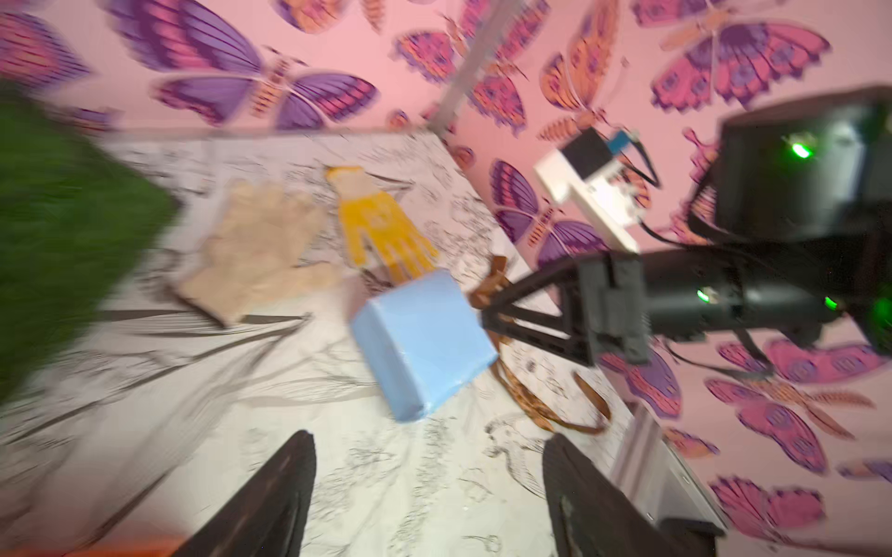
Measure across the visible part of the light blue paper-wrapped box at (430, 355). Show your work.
True size ≈ 12.9 cm
Edges: (396, 288), (451, 395)
Size in the image = sqrt((451 - 396)^2 + (395 - 288)^2) = 120 px
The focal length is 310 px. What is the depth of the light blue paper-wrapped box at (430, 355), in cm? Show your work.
Distance from the camera = focal length * true size / size in the image = 310 * 12.9 / 120 = 33.3 cm
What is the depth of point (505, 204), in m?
0.730
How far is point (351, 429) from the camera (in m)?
0.348
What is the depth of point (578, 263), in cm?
18.9
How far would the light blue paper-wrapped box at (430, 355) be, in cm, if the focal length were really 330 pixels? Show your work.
Distance from the camera = focal length * true size / size in the image = 330 * 12.9 / 120 = 35.5 cm
